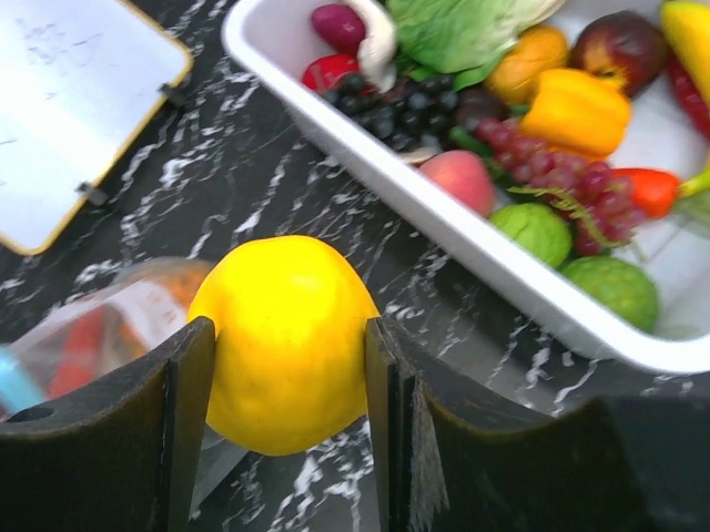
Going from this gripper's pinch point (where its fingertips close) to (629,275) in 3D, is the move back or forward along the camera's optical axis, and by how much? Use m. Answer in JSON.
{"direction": "forward", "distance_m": 0.200}

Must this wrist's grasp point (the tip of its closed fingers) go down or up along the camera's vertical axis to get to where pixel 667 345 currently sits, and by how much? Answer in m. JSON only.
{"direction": "down", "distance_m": 0.022}

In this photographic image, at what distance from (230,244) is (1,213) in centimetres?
25.2

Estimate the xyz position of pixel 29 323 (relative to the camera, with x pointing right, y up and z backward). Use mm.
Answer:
(-360, -63, -501)

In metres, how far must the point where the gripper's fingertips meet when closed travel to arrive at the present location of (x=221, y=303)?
0.023

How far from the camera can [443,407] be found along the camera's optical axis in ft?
0.250

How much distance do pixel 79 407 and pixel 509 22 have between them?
17.92 inches

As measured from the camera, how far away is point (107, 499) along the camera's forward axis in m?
0.060

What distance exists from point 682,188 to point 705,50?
112mm

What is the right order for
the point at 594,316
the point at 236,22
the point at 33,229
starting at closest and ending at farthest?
1. the point at 594,316
2. the point at 236,22
3. the point at 33,229

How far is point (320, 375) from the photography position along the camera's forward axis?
0.451ft

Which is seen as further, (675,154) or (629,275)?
(675,154)

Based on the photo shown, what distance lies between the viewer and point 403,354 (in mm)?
109

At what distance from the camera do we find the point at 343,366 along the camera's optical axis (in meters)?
0.141

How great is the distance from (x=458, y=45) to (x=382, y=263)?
7.87 inches

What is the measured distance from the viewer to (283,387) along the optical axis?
13.4cm

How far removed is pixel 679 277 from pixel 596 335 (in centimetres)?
18.7

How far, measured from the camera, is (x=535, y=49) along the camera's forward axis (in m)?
0.435

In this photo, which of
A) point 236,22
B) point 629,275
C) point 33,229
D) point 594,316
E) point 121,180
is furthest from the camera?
point 121,180

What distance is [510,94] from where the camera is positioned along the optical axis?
17.35 inches

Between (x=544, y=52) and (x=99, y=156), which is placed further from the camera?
(x=99, y=156)

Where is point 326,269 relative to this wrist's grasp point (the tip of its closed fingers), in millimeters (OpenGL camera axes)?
(11, 17, -1)

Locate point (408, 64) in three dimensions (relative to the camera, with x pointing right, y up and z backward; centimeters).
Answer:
(4.9, 18.7, -45.4)

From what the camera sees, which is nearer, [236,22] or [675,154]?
[236,22]

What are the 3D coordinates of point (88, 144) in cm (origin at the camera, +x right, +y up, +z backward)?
(-29.8, 13.6, -51.4)

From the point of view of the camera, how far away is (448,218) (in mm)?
299

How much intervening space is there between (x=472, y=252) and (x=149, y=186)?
1.232ft
